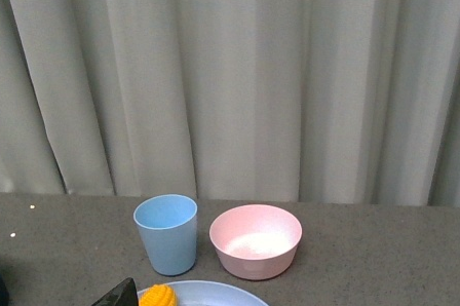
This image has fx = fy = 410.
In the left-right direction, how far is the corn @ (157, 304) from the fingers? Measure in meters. left 0.120 m
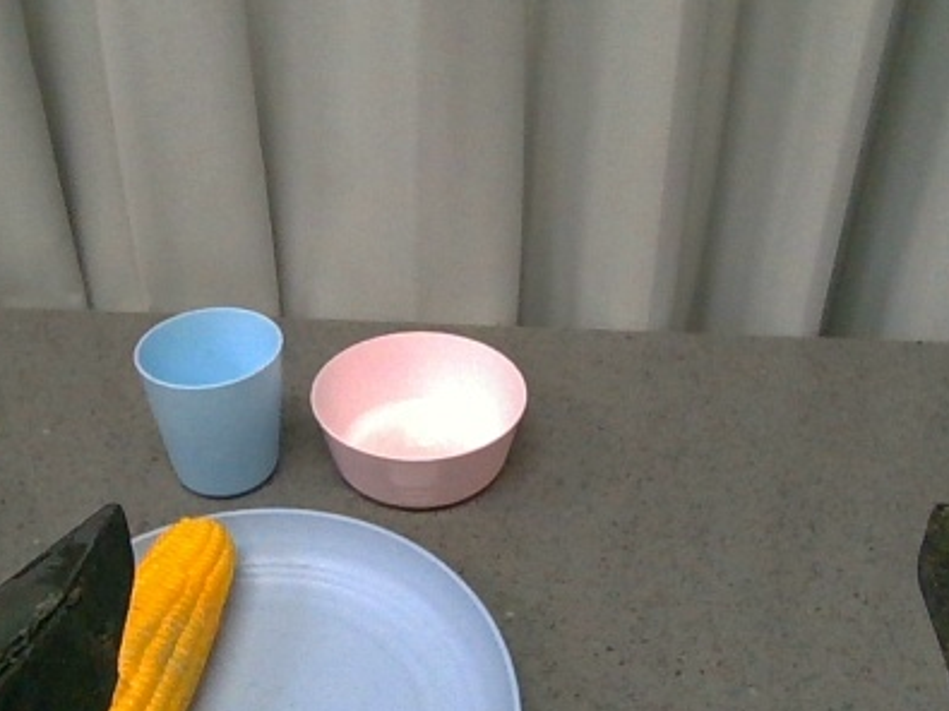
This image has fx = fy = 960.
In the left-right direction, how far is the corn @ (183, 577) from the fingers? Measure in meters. left 0.114 m
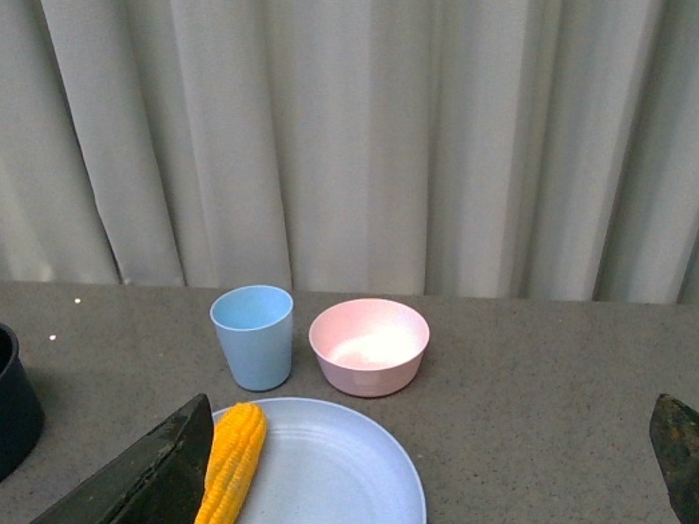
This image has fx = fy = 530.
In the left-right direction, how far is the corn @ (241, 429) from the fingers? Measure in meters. left 0.116 m
